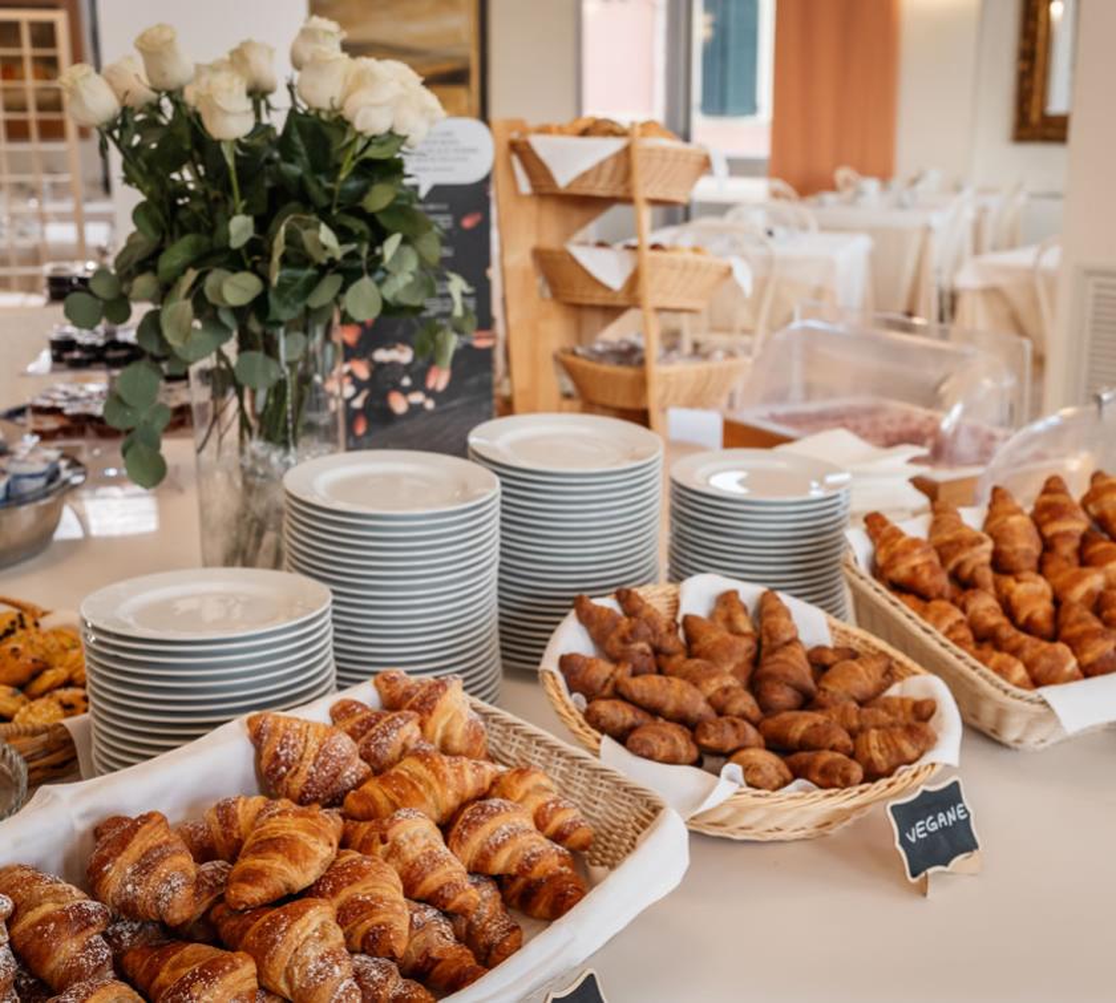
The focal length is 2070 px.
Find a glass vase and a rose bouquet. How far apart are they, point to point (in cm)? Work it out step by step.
Glass vase: pixel (262, 436), depth ~ 213.1 cm
Rose bouquet: pixel (259, 241), depth ~ 203.4 cm
Difference in the image plane ~ 18.9 cm
Depth difference = 213.1 - 203.4 = 9.7 cm
Straight-line distance = sqrt(difference in the image plane**2 + depth difference**2) = sqrt(18.9**2 + 9.7**2) = 21.2 cm
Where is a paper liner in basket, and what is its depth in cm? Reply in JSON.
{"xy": [728, 777], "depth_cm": 170.4}
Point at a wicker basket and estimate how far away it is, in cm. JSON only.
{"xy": [771, 804], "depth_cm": 167.9}
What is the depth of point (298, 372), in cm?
210.8
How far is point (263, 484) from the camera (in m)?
2.14
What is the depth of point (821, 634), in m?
1.94
